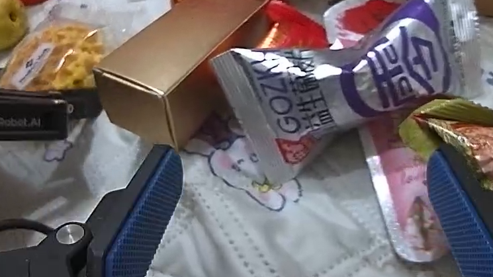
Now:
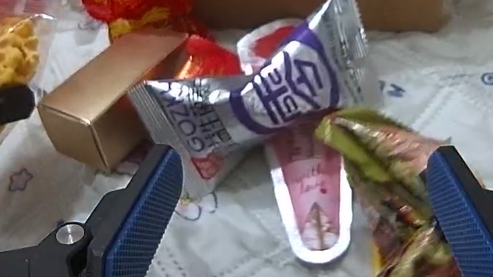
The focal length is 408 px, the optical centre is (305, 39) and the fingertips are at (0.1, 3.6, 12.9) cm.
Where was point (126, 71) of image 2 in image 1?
[202, 36]
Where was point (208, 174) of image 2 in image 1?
[296, 158]
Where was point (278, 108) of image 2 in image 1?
[392, 89]
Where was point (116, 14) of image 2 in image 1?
out of view
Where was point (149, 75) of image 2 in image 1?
[230, 42]
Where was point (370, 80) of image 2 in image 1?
[471, 65]
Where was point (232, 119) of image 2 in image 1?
[338, 99]
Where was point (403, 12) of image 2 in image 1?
out of view
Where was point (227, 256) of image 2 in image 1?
[322, 255]
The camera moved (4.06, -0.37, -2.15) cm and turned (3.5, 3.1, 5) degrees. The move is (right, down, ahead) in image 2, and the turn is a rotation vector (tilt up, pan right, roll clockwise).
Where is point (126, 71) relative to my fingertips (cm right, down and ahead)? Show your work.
Match in image 1: (202, 36)
Lens distortion: too large to triangulate
Estimated depth: about 21.4 cm
Right of the camera: about -10.0 cm
Down from the camera: about 1.8 cm
From the fingertips = (right, down, depth) - fingertips = (-10.0, 1.8, 21.4) - (0.1, 3.6, 12.9) = (-10.1, -1.8, 8.5) cm
Between the fingers? no
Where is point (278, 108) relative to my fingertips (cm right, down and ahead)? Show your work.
Match in image 1: (392, 89)
Lens distortion: small
With the camera's turn undone = (392, 89) rotated by (-3.5, -3.1, -5) degrees = (375, 107)
Disparity in x = 375 - 278 = 97 px
Pixels from centre = 375 - 305 = 70 px
Depth = (focal length * move right - pixels from centre * move ahead) / disparity = (408 * 4.06 - 70 * (-2.15)) / 97 = (1656.48 - (-150.5)) / 97 = 1806.98 / 97 = 18.6 cm
Right of the camera = (x - centre x) * depth / focal length = (278 - 305) * 18.6 / 408 = -1.2 cm
Down from the camera = (y - centre y) * depth / focal length = (108 - 39) * 18.6 / 408 = 3.1 cm
From the fingertips = (right, down, depth) - fingertips = (-1.2, 3.1, 18.6) - (0.1, 3.6, 12.9) = (-1.3, -0.5, 5.7) cm
Between the fingers? no
